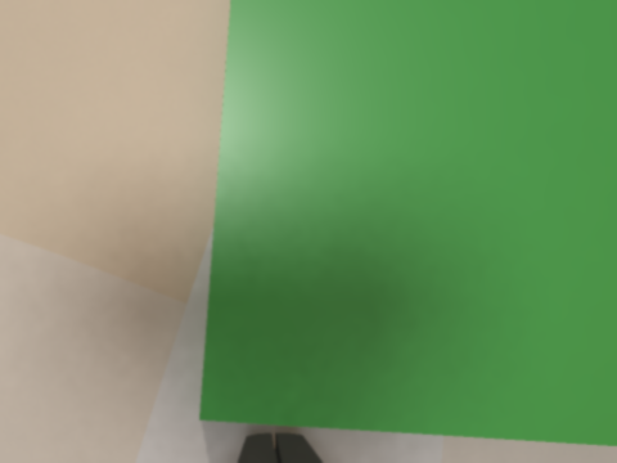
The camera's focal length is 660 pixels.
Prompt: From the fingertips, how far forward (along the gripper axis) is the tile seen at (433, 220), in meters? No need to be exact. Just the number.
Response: 0.01

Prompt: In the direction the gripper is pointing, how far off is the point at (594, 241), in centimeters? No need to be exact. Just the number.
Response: 1

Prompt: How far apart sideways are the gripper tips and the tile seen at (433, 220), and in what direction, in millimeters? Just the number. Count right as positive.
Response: 27

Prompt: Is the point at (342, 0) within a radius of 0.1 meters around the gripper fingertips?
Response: yes

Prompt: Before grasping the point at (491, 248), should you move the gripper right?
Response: yes

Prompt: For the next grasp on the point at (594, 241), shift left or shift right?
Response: right

